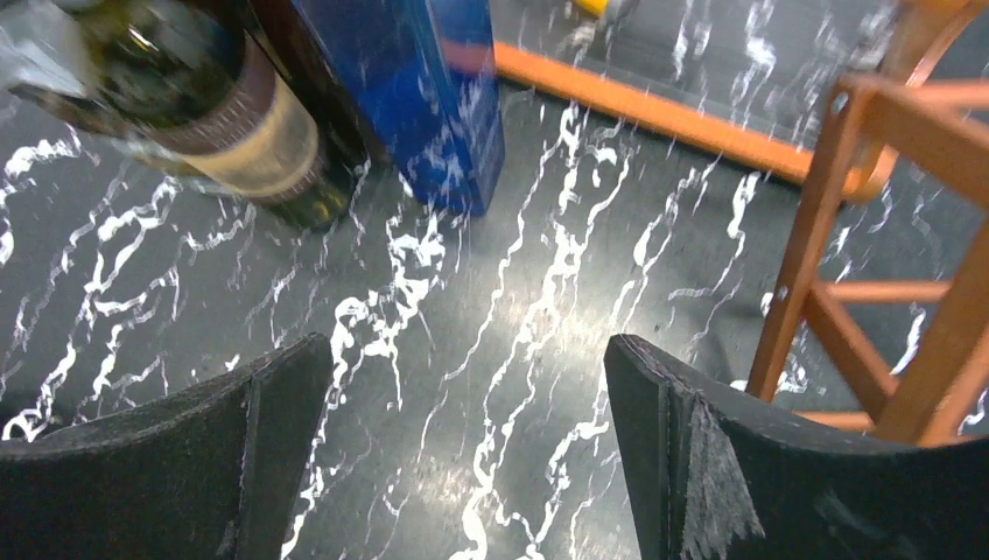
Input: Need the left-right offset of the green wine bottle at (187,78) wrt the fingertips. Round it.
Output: 12cm to the left, more or less.
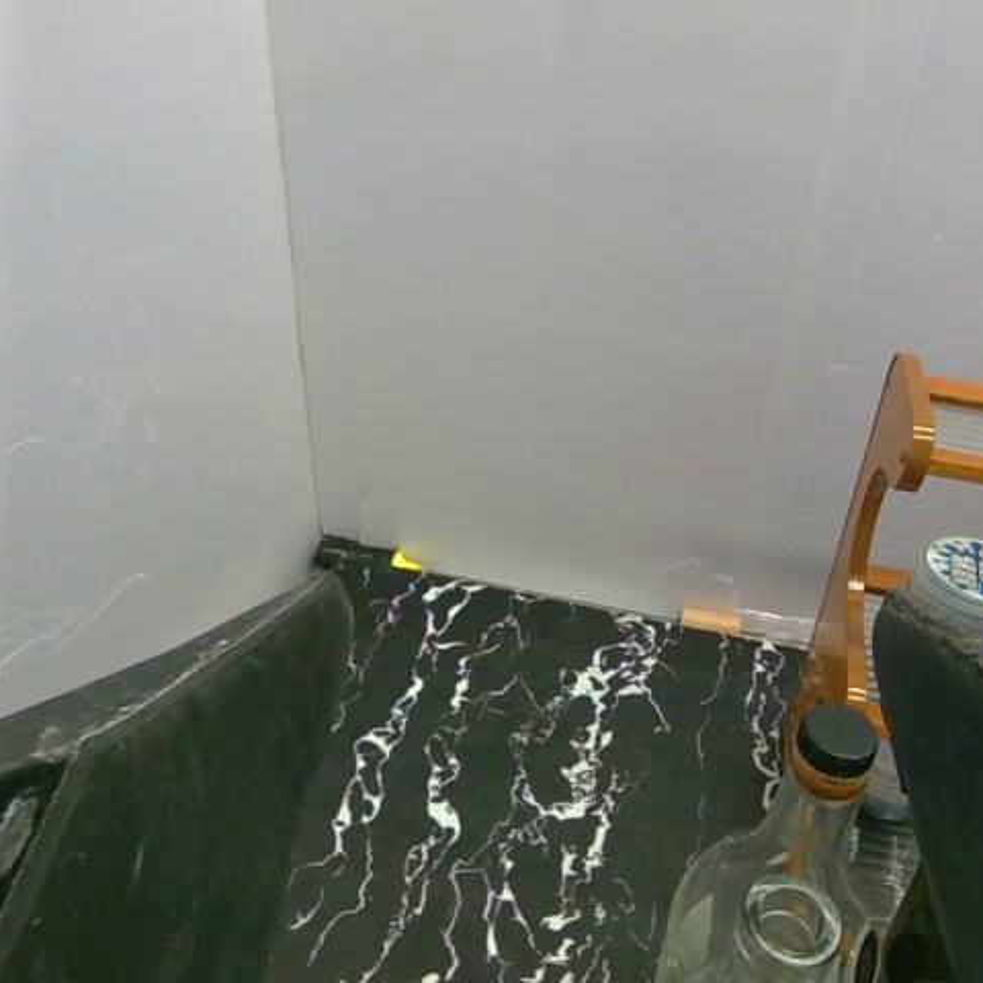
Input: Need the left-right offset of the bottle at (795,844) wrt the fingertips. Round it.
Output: 7cm to the right, more or less.
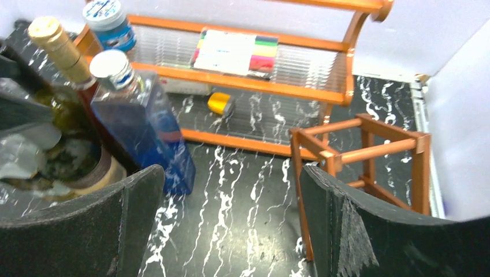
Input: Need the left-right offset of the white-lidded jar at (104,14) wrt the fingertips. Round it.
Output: 22cm to the left, more or less.
